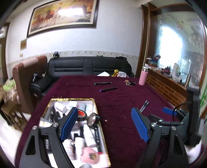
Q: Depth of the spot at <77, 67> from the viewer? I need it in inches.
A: Roughly 57.4in.
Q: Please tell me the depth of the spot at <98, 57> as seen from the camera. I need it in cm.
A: About 157.4cm.
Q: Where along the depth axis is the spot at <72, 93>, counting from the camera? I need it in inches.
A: Estimated at 18.8in.
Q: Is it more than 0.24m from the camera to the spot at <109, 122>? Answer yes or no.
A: yes
